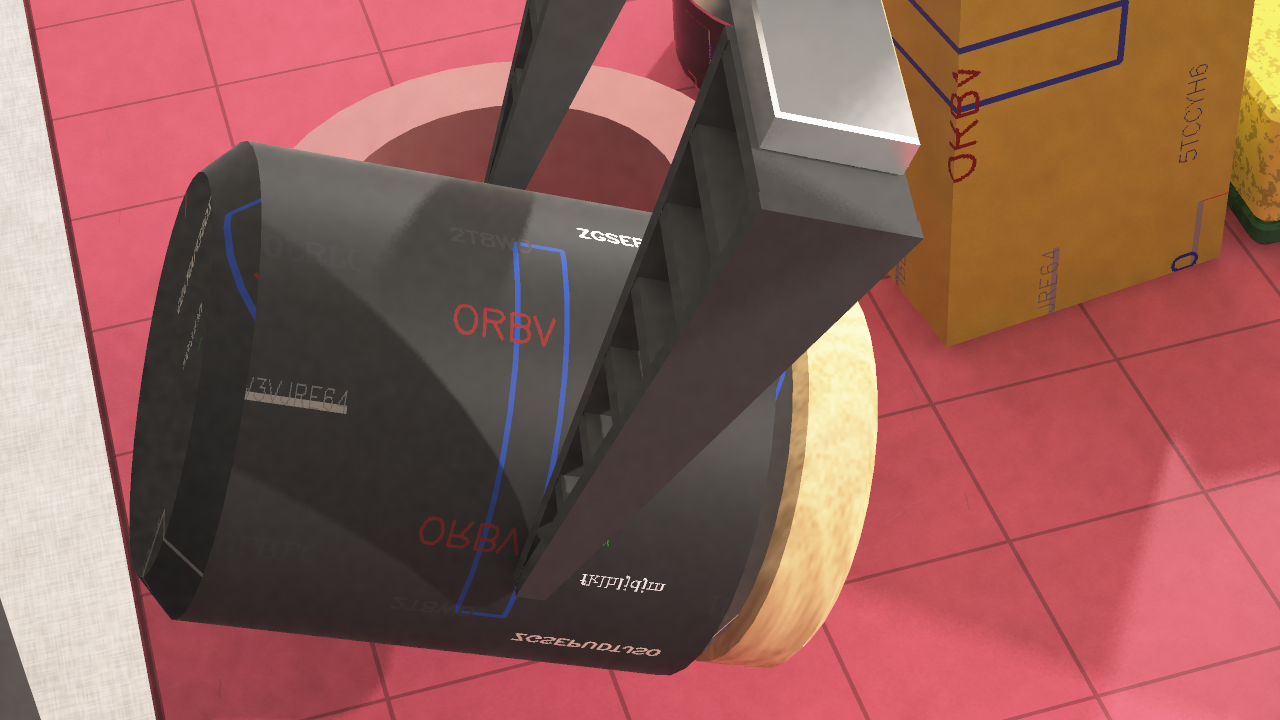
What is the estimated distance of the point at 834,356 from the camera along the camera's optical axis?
39.6cm

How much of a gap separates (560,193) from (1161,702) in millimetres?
185

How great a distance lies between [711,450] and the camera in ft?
1.25

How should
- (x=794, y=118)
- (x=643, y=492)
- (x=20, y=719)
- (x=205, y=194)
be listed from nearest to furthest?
(x=794, y=118)
(x=643, y=492)
(x=205, y=194)
(x=20, y=719)

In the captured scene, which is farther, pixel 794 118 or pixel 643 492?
pixel 643 492

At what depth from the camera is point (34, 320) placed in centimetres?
174.1

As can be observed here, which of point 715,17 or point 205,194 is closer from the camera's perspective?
point 205,194

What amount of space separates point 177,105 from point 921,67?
0.22 metres

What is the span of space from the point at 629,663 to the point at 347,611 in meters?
0.05

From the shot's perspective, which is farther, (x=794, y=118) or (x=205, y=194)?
(x=205, y=194)

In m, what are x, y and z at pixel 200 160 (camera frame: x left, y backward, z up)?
(0.112, -0.627, 0.051)

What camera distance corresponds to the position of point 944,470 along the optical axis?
20.89 inches

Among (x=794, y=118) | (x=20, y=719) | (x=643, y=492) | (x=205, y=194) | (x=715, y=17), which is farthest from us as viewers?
(x=20, y=719)

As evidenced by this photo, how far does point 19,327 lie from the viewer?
68.36 inches

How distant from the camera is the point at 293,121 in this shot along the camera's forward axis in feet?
2.09

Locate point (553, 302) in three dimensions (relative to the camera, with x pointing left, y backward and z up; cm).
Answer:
(1.3, -37.8, 0.9)

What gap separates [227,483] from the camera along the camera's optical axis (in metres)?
0.36

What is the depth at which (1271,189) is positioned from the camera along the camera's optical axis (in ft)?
1.87

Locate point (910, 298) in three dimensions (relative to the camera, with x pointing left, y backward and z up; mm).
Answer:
(-63, -570, 14)

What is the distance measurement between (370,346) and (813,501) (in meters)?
0.08

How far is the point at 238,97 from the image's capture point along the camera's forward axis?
647 millimetres

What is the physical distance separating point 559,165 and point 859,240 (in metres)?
0.29

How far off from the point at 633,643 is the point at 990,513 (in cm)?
14.7
